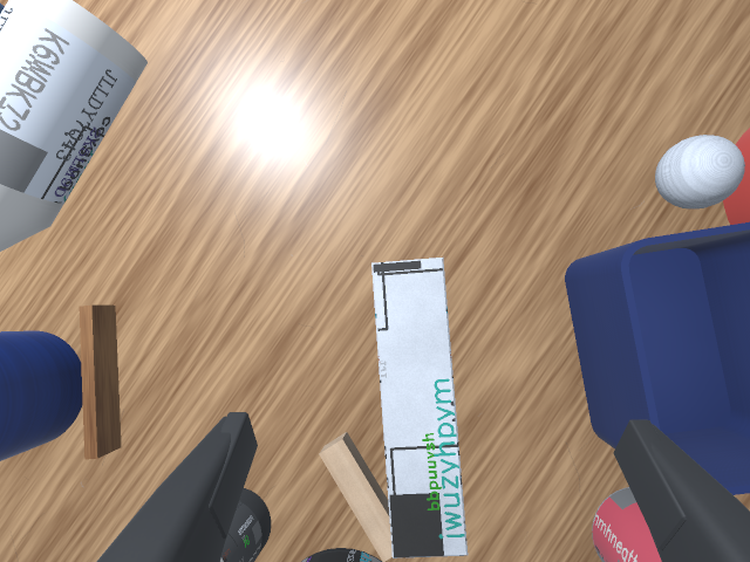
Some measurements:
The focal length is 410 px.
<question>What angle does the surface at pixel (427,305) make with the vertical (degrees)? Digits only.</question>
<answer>90</answer>
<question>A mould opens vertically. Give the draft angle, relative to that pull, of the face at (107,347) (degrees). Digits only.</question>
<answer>0</answer>
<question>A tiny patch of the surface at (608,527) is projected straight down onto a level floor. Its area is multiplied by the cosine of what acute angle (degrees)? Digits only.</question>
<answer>90</answer>
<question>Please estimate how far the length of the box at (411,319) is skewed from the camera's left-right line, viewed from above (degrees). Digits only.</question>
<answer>86</answer>
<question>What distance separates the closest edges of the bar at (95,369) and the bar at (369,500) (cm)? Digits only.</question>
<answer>13.1</answer>
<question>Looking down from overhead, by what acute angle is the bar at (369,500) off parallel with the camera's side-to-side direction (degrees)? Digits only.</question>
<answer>58</answer>
